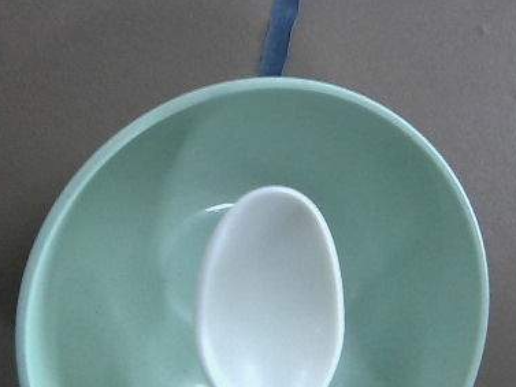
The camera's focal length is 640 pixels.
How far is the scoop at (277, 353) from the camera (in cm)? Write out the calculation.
Actual size: about 3.3 cm
Edge pixels: (199, 353), (340, 353)
Size in the image = 340 - 199 = 141 px
Depth = focal length * actual size / size in the image = 640 * 3.3 / 141 = 15.0 cm
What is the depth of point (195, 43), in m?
0.217
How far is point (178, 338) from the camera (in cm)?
21.7
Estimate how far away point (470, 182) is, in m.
0.247
